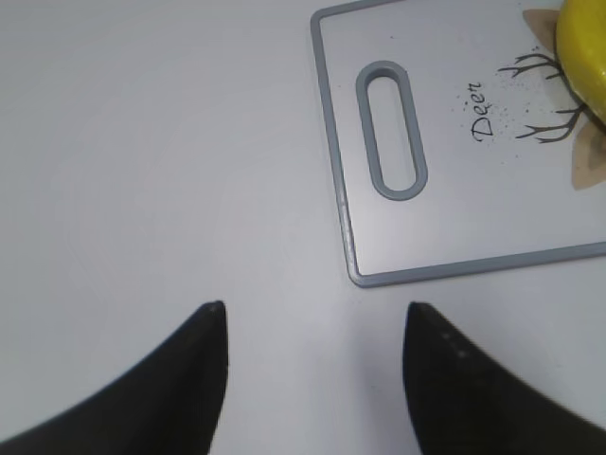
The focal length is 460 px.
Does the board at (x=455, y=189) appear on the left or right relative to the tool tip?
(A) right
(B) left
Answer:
(A)
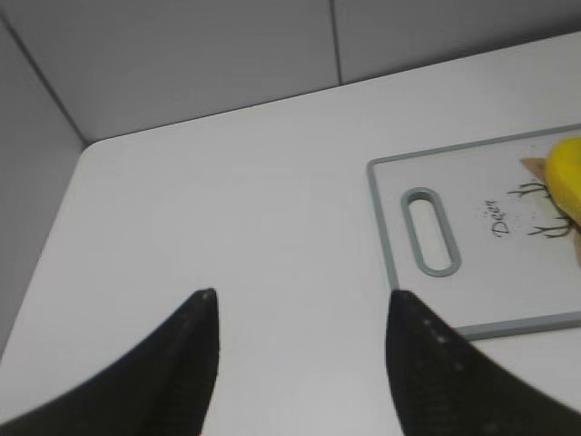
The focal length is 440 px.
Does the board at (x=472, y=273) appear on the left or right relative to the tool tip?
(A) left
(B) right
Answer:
(B)
